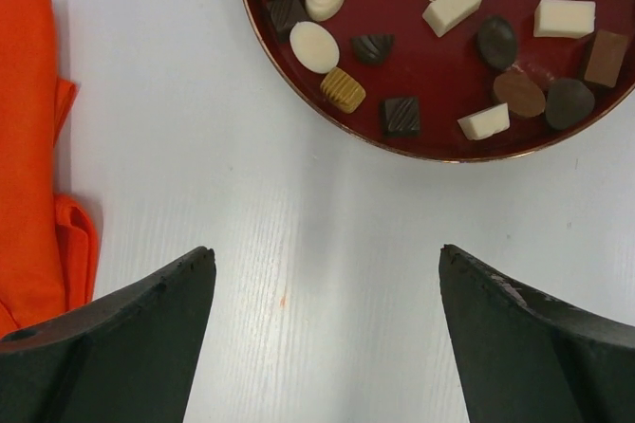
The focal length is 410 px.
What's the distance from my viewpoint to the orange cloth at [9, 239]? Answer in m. ~0.281 m
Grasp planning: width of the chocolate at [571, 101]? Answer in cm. ~3.1 cm
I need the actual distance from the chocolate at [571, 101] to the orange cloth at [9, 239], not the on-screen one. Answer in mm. ~392 mm
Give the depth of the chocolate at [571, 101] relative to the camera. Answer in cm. ~26.9 cm
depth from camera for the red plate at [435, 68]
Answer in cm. ~29.0 cm
